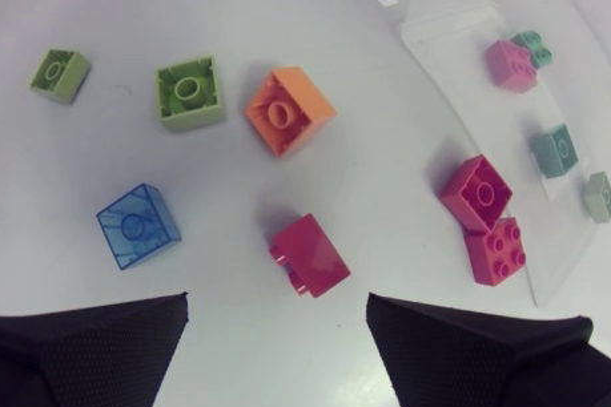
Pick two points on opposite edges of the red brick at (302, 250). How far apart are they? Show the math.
Physical span ≈ 3.2 cm
Edges: (286, 226), (328, 289)
Span in the image = √((328 - 286)² + (289 - 226)²) = 76 px
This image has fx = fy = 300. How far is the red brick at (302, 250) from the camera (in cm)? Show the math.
Distance from the camera = focal length · physical span / span in the image = 300 · 3.2 / 76 = 12.6 cm
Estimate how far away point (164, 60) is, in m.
0.158
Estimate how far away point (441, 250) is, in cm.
15.8
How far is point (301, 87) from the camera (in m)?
0.127
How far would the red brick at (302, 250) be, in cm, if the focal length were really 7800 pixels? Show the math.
Distance from the camera = focal length · physical span / span in the image = 7800 · 3.2 / 76 = 328.4 cm
